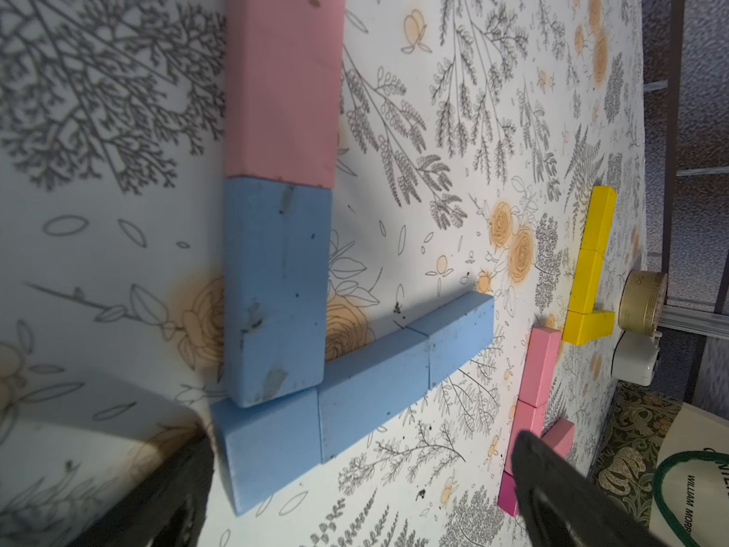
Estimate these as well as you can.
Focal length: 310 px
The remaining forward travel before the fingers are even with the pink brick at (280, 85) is 0.03 meters.
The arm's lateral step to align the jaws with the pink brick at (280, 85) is 0.02 meters left.
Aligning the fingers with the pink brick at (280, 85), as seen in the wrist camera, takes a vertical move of 0.09 meters up.
